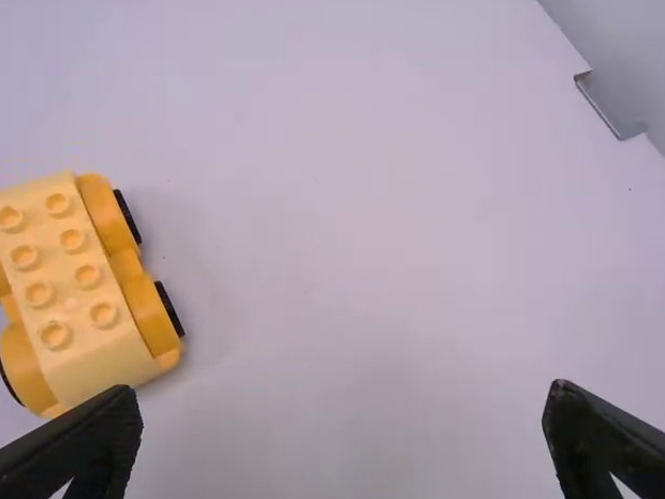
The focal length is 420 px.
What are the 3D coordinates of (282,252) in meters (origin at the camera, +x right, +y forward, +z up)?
(-0.026, 0.220, -0.002)

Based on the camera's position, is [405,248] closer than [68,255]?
No

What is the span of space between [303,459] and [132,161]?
0.170m

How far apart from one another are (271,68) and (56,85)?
4.71 inches

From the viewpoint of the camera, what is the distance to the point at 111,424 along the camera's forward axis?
84 mm

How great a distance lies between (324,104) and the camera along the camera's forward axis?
0.263 metres

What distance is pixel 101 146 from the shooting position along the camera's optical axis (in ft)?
0.719

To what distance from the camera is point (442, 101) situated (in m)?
0.288

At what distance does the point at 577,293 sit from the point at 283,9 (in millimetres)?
266

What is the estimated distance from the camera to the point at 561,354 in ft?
0.771

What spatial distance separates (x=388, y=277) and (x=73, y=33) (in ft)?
0.742

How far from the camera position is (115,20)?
9.88 inches

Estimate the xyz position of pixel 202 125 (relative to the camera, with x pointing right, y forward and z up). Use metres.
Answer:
(-0.073, 0.238, 0.070)

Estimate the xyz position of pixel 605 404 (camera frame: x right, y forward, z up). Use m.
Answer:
(0.052, 0.078, -0.029)

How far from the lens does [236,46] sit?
265 mm

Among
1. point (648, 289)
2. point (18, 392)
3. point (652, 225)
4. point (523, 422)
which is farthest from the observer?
point (652, 225)

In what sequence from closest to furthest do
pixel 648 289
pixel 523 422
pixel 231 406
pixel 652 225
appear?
pixel 231 406
pixel 523 422
pixel 648 289
pixel 652 225

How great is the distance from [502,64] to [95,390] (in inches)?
13.12

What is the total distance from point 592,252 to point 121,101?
299 millimetres

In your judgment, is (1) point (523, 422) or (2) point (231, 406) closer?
(2) point (231, 406)

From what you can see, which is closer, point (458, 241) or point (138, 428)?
point (138, 428)

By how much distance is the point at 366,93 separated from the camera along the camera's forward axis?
0.275m

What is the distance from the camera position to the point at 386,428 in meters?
0.198
